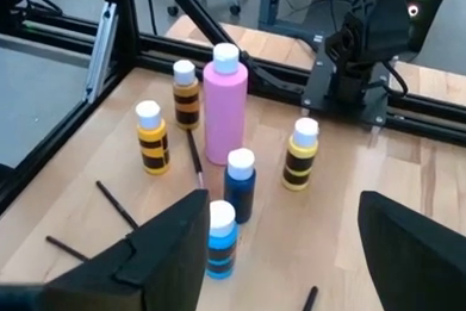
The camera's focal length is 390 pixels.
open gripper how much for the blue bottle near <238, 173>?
3.1 centimetres
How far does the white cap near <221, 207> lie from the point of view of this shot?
34.7 centimetres
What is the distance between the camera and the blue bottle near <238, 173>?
39.3 centimetres
